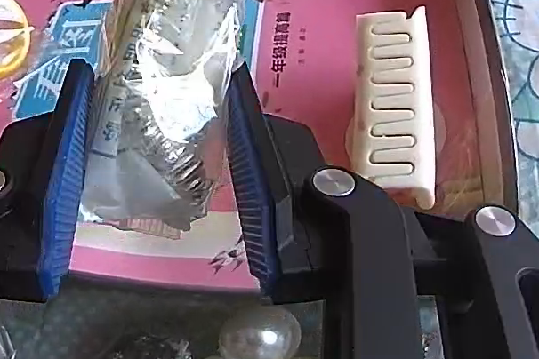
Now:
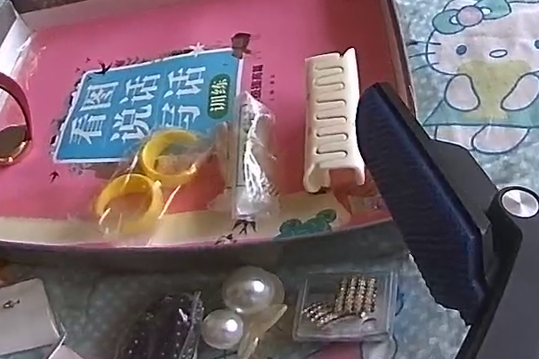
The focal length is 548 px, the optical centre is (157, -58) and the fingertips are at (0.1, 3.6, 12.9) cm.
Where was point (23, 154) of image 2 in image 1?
out of view
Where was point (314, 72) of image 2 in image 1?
[370, 37]
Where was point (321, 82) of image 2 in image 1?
[380, 53]
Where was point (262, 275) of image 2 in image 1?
[277, 321]
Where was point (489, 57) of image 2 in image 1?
out of view
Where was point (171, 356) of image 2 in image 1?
out of view
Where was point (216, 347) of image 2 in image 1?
out of view
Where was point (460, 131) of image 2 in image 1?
out of view
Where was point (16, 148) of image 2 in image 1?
out of view
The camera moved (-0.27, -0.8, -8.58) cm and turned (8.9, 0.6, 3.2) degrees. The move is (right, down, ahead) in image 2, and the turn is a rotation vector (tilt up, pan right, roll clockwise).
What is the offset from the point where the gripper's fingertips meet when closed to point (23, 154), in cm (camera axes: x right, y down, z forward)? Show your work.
In image 1: out of view, so can't triangulate
Depth ≈ 33.9 cm
Right of the camera ≈ -8.9 cm
Down from the camera ≈ 14.1 cm
From the fingertips = (right, down, depth) - fingertips = (-8.9, 14.1, 33.9) - (0.1, 3.6, 12.9) = (-9.0, 10.5, 21.0) cm
Between the fingers? no
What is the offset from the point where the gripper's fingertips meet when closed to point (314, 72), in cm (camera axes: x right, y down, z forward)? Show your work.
In image 1: (370, 37)
Lens distortion: large, but it has little effect on this depth
With the camera's turn undone = (370, 37) rotated by (-8.9, -0.6, -3.2) degrees = (379, 115)
Disparity in x = 379 - 314 = 65 px
Pixels from centre = 379 - 157 = 222 px
Depth = (focal length · move right - pixels from centre · move ahead) / disparity = (548 · (-0.27) - 222 · (-8.58)) / 65 = (-147.96 - (-1904.76)) / 65 = 1756.8 / 65 = 27.0 cm
Right of the camera ≈ 8.1 cm
Down from the camera ≈ 6.7 cm
From the fingertips = (right, down, depth) - fingertips = (8.1, 6.7, 27.0) - (0.1, 3.6, 12.9) = (8.0, 3.1, 14.1) cm
Between the fingers? no
